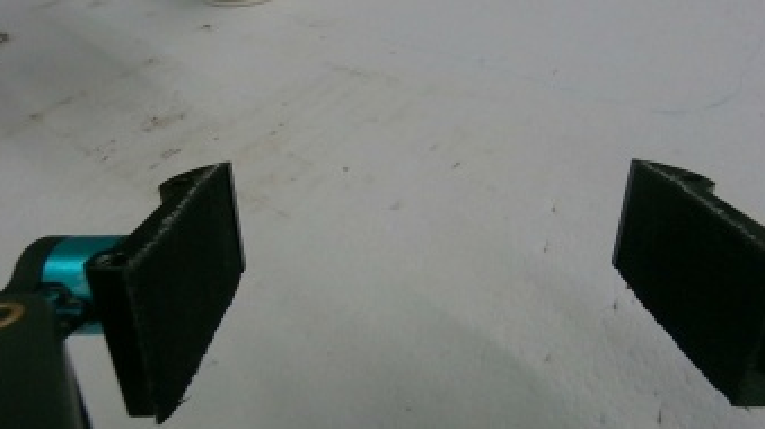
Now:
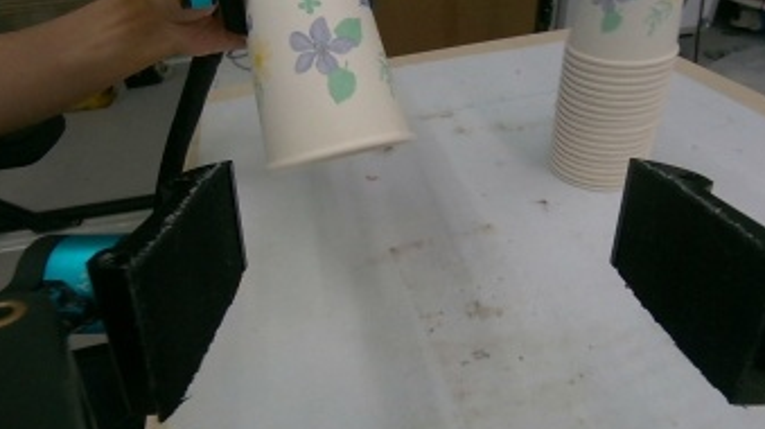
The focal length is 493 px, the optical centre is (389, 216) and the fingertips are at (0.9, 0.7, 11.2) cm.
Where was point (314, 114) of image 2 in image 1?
out of view
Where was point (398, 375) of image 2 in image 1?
[75, 205]
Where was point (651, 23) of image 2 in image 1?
out of view
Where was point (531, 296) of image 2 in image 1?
[213, 92]
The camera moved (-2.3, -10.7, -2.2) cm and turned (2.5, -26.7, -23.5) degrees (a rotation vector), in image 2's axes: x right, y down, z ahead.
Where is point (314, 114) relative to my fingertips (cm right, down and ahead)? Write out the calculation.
In image 1: out of view, so can't triangulate
Depth ~ 17.8 cm
Right of the camera = (x - centre x) * depth / focal length = (314 - 389) * 17.8 / 493 = -2.7 cm
Down from the camera = (y - centre y) * depth / focal length = (114 - 216) * 17.8 / 493 = -3.7 cm
Offset = (right, down, depth) - fingertips = (-2.7, -3.7, 17.8) - (0.9, 0.7, 11.2) = (-3.6, -4.4, 6.6) cm
Would closing now pinch that exact spot? no
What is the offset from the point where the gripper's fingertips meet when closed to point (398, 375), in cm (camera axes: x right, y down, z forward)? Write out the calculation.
In image 1: (75, 205)
Lens distortion: small
Without the rotation = (75, 205) rotated by (-2.5, 26.7, 23.5) degrees = (355, 163)
Disparity in y = 163 - 375 = -212 px
Pixels from centre = 163 - 216 = -53 px
Depth = (focal length * move down - pixels from centre * move ahead) / disparity = (493 * (-10.7) - (-53) * (-2.2)) / (-212) = (-5275.1 - 116.6) / (-212) = -5391.7 / (-212) = 25.4 cm
Right of the camera = (x - centre x) * depth / focal length = (398 - 389) * 25.4 / 493 = 0.5 cm
Down from the camera = (y - centre y) * depth / focal length = (375 - 216) * 25.4 / 493 = 8.2 cm
Offset = (right, down, depth) - fingertips = (0.5, 8.2, 25.4) - (0.9, 0.7, 11.2) = (-0.4, 7.5, 14.2) cm
Would closing now pinch that exact spot? no
